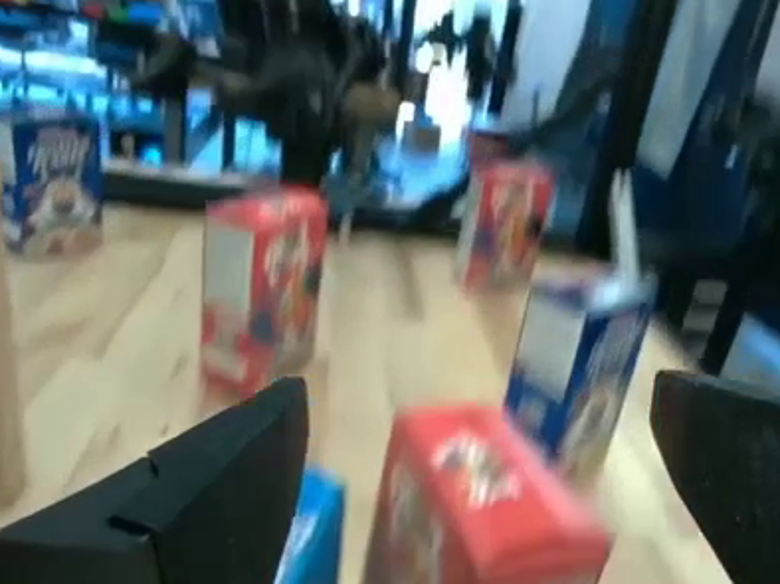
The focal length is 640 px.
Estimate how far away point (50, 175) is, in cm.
56.6
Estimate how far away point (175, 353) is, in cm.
47.2
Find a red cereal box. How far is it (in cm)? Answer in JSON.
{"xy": [489, 545], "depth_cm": 17.6}
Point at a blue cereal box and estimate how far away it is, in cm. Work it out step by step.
Pixel: (46, 147)
Edges: (43, 109), (54, 255)
Apparent span = √((54 − 43)² + (255 − 109)²) = 146 px
True span ≈ 13.0 cm
Depth = focal length × true span / apparent span = 640 × 13.0 / 146 = 57.0 cm
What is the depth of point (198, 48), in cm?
56.3
